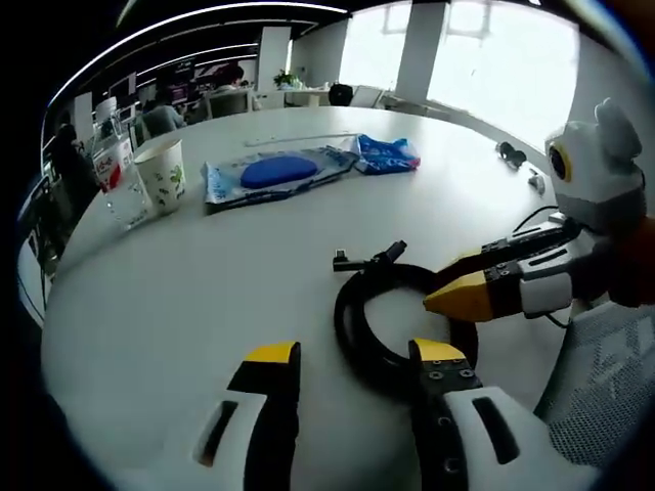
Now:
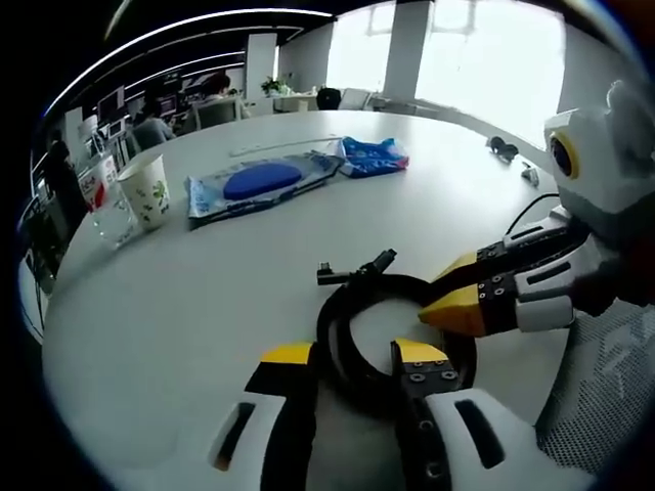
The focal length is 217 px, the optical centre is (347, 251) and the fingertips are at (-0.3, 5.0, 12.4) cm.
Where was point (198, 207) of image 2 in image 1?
[215, 193]
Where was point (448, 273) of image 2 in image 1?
[454, 263]
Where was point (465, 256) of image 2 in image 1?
[469, 249]
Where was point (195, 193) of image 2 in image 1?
[212, 180]
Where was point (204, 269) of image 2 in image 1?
[221, 253]
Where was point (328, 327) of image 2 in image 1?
[343, 311]
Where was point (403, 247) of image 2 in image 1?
[412, 240]
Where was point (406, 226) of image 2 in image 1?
[415, 222]
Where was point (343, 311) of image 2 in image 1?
[358, 296]
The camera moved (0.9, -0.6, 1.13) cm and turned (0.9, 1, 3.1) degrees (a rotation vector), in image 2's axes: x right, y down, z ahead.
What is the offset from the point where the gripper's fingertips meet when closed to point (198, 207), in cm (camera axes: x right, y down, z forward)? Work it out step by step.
Match in image 1: (215, 193)
Lens distortion: too large to triangulate
Depth by eye ≈ 20.5 cm
Right of the camera ≈ -17.5 cm
Down from the camera ≈ -5.2 cm
From the fingertips = (right, down, depth) − fingertips = (-17.5, -5.2, 20.5) − (-0.3, 5.0, 12.4) = (-17.2, -10.2, 8.1) cm
Is that point where the fingertips would close? no
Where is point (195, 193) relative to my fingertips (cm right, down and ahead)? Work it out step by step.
Match in image 1: (212, 180)
Lens distortion: too large to triangulate
Depth by eye ≈ 21.8 cm
Right of the camera ≈ -19.2 cm
Down from the camera ≈ -7.4 cm
From the fingertips = (right, down, depth) − fingertips = (-19.2, -7.4, 21.8) − (-0.3, 5.0, 12.4) = (-18.9, -12.4, 9.4) cm
Is that point where the fingertips would close? no
